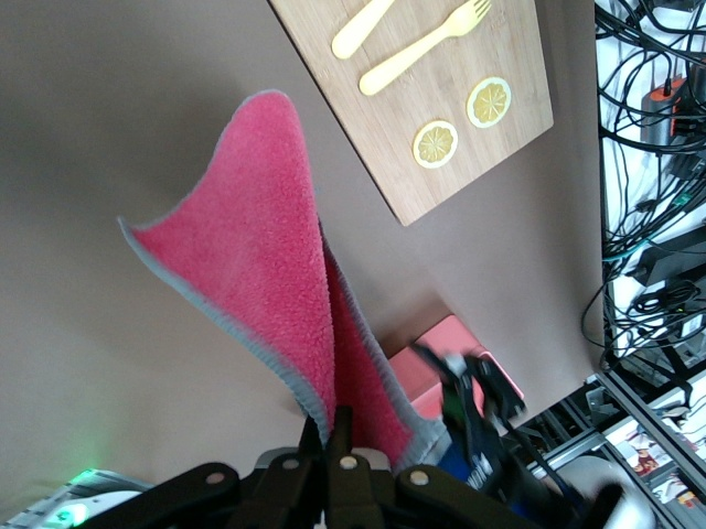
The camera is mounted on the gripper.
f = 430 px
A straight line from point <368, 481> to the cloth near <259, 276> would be 7.9 cm long.
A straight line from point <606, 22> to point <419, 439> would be 59.5 cm long.
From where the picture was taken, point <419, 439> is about 13.9 cm away.
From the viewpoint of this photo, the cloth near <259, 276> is 15.6 cm away.
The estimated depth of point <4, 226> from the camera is 41.2 cm.
